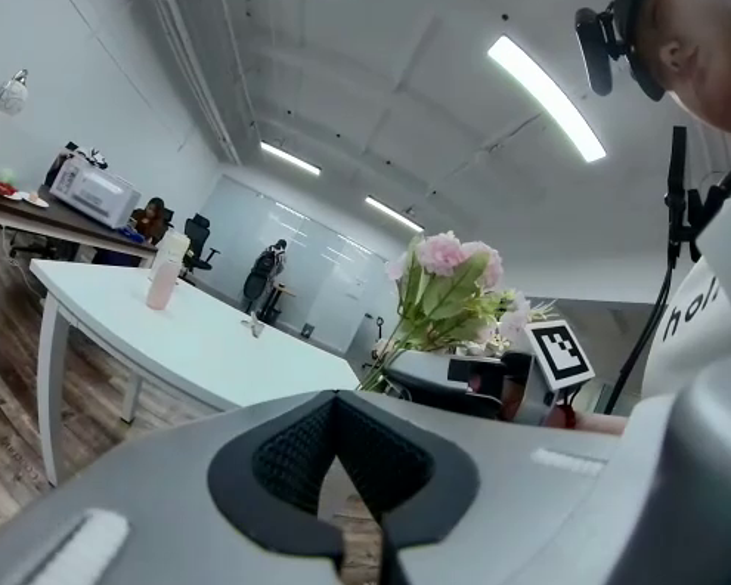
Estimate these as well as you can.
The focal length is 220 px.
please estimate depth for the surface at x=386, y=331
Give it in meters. 5.23
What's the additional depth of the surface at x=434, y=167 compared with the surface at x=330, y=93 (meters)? 0.83
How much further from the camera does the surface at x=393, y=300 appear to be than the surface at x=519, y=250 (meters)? 1.96
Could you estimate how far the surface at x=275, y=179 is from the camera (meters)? 4.43
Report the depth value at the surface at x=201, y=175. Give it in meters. 3.51
